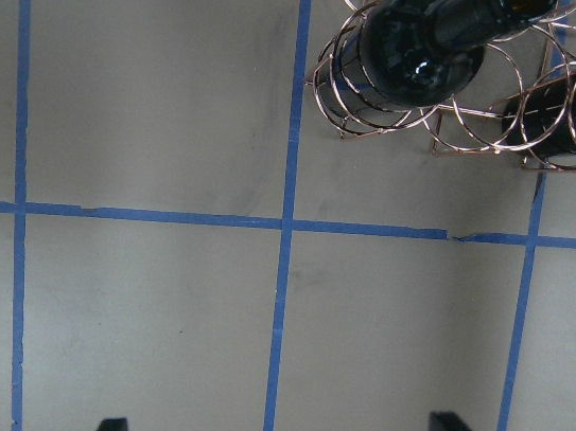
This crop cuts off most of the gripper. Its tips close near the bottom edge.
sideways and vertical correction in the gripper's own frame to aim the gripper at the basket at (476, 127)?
right 8.1 inches; up 5.5 inches
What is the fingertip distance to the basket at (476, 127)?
15.5 inches
